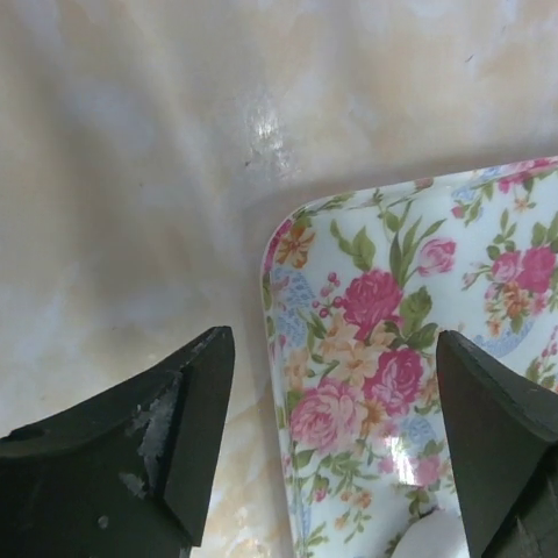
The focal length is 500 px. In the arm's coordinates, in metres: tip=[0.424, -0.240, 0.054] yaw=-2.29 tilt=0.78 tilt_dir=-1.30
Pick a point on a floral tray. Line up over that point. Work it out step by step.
Floral tray: pixel (481, 267)
Where the gripper would land: (285, 313)
Error right in the image ≈ 0.093 m
Error up in the image ≈ 0.007 m
Image right, in the arm's axes = (cos(yaw), sin(yaw)) = (cos(-2.29), sin(-2.29)) = (-0.659, -0.752)
Image up, in the arm's axes = (-sin(yaw), cos(yaw)) = (0.752, -0.659)
Move = error right · image right + error up · image up = 0.093 · (-0.659, -0.752) + 0.007 · (0.752, -0.659) = (-0.056, -0.075) m
Goal = tip + move = (0.424, -0.240) + (-0.056, -0.075) = (0.368, -0.315) m
Distance to move = √((-0.056)² + (-0.075)²) = 0.094 m
Lined up before the move (within 0.02 m)? 0.094 ≥ 0.02, so no
